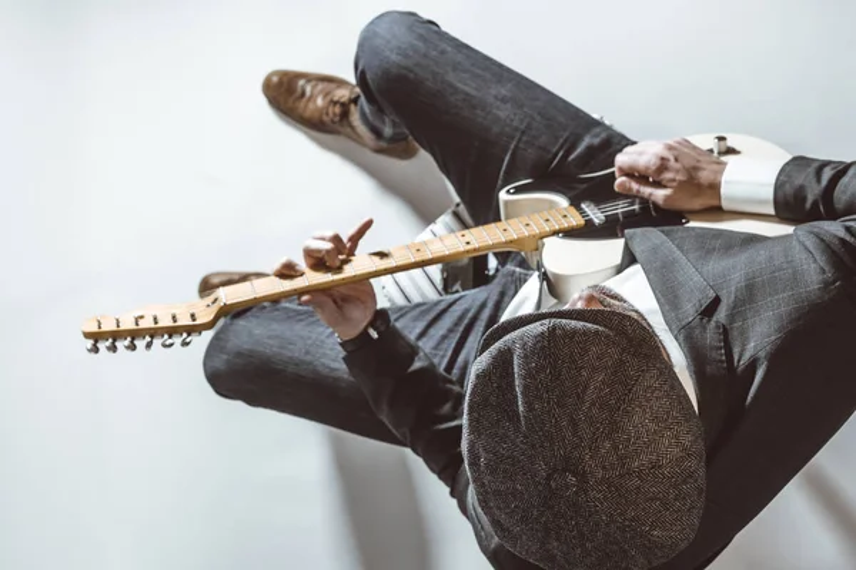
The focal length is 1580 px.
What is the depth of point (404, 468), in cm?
247.3
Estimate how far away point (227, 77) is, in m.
2.706
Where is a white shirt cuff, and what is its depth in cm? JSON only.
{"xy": [749, 185], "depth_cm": 201.5}
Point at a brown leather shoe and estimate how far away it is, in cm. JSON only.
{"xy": [327, 109], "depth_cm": 257.6}
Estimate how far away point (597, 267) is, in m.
2.028
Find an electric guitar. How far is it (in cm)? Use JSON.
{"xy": [522, 227], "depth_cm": 205.5}
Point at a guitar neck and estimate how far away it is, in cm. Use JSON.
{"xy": [323, 280], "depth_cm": 194.7}
